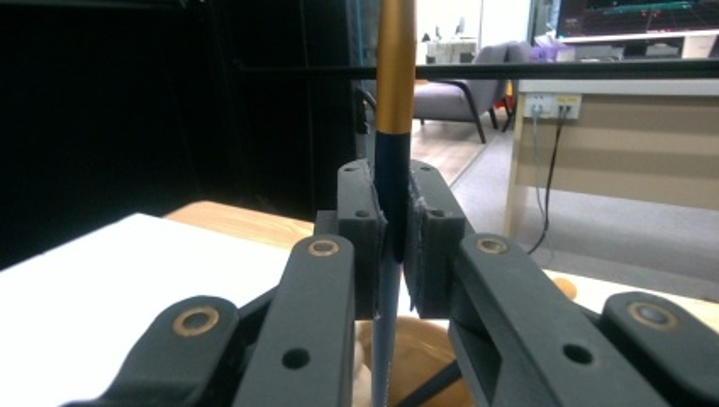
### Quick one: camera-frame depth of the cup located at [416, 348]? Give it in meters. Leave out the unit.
0.197

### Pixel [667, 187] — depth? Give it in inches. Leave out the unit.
46.7

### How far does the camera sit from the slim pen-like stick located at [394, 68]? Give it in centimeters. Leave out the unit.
8.6

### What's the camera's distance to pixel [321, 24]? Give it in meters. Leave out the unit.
1.234

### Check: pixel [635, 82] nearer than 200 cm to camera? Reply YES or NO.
YES.

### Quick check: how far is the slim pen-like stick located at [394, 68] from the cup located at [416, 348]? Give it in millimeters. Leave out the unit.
157

